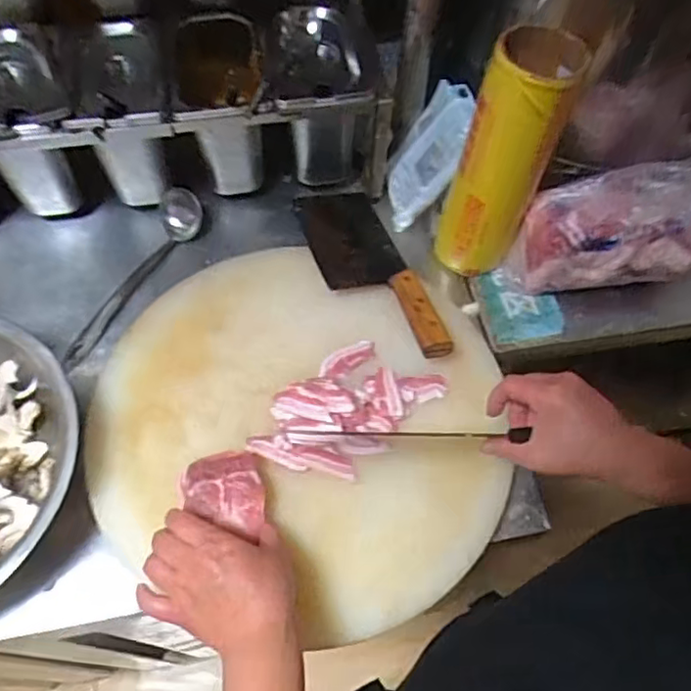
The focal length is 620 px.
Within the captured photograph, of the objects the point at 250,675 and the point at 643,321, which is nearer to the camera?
the point at 250,675

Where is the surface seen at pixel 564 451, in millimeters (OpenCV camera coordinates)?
(169, 82, 480)

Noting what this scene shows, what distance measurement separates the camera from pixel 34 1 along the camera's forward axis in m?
0.677

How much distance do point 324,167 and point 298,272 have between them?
0.171 meters

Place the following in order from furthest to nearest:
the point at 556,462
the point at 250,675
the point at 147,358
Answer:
1. the point at 147,358
2. the point at 556,462
3. the point at 250,675

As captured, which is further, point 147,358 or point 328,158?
point 328,158

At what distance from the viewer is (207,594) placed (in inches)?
18.22

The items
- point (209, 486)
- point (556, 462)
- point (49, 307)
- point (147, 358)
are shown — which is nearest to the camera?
point (556, 462)

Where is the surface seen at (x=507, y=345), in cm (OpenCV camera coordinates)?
(18.5, 0.1, 70.8)

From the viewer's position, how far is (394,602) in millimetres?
546

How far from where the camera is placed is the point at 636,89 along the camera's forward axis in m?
0.698

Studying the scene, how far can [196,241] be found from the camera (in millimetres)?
773

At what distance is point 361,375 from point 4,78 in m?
0.497

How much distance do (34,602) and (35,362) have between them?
0.220 meters

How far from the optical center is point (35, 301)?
737 millimetres

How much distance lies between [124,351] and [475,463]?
14.52 inches

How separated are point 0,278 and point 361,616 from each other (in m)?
0.564

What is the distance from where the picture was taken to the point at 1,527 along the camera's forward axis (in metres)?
0.560

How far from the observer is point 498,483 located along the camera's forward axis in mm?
578

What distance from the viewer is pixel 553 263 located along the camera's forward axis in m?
0.673

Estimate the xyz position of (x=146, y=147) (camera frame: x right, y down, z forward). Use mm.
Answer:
(-213, -212, 664)

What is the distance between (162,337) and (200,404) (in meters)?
0.084
